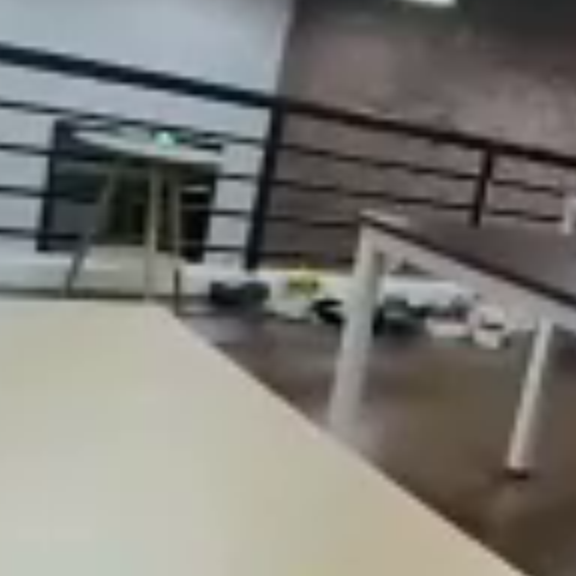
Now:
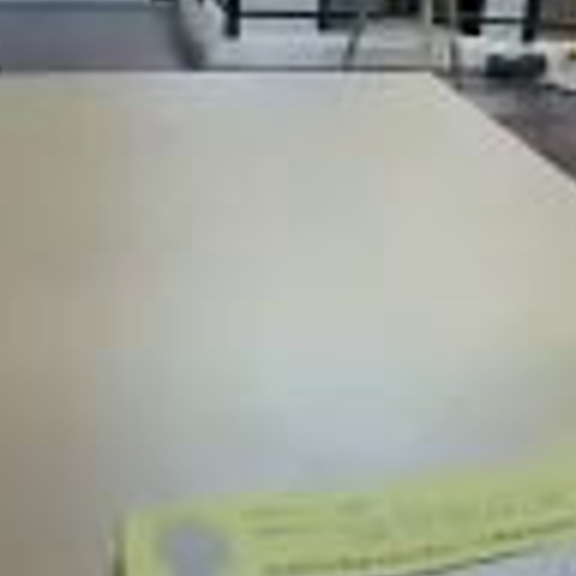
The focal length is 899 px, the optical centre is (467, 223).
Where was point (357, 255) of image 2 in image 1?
[97, 460]
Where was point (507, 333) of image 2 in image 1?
[228, 523]
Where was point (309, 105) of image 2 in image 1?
[51, 321]
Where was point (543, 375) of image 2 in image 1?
[258, 555]
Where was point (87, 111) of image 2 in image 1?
out of view
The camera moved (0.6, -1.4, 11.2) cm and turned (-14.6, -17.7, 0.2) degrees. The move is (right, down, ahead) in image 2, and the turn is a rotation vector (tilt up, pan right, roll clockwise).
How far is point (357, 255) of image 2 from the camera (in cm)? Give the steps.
Same point in image 1: (97, 460)
Lens distortion: too large to triangulate
Estimated depth ≈ 50.4 cm
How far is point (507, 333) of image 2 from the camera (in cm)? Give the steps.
Same point in image 1: (228, 523)
Lens distortion: too large to triangulate
Estimated depth ≈ 44.8 cm
